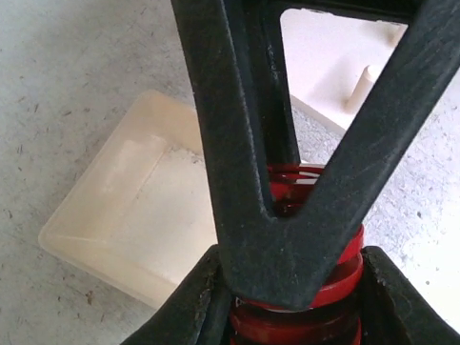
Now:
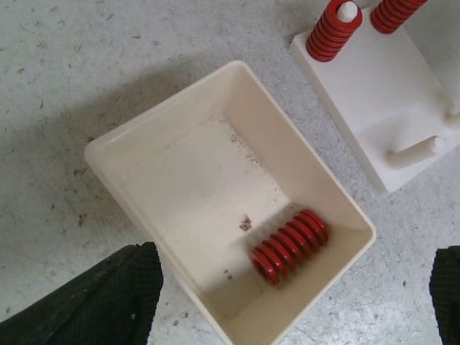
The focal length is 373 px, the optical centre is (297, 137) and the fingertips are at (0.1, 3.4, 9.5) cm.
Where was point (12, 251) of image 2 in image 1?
out of view
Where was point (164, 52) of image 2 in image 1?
[98, 114]
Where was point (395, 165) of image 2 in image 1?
[354, 109]
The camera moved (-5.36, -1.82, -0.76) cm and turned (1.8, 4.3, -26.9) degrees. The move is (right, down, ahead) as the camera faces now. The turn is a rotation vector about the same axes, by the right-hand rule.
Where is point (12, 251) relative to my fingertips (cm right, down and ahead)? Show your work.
Match in image 1: out of view, so can't triangulate
Depth by eye ≈ 22.7 cm
Right of the camera ≈ -17.6 cm
Down from the camera ≈ 7.0 cm
Offset = (right, down, depth) − fingertips = (-17.6, 7.0, 22.7) − (0.1, 3.4, 9.5) = (-17.7, 3.6, 13.2) cm
Between the fingers? no
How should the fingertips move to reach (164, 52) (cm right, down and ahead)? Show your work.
Match in image 1: (98, 114)
Lens distortion: small
With the camera's turn undone = (98, 114) rotated by (-1.8, -4.3, 26.9) degrees = (94, 27)
Disparity in x = 94 − 164 = -70 px
Pixels from centre = 94 − 297 = -203 px
Depth = (focal length × move right − pixels from centre × move ahead) ÷ disparity = (373 × (-5.36) − (-203) × (-0.76)) ÷ (-70) = (-1999.28 − 154.28) ÷ (-70) = -2153.56 ÷ (-70) = 30.8 cm
Right of the camera ≈ -11.1 cm
Down from the camera ≈ -7.0 cm
Offset = (right, down, depth) − fingertips = (-11.1, -7.0, 30.8) − (0.1, 3.4, 9.5) = (-11.2, -10.4, 21.3) cm
Between the fingers? no
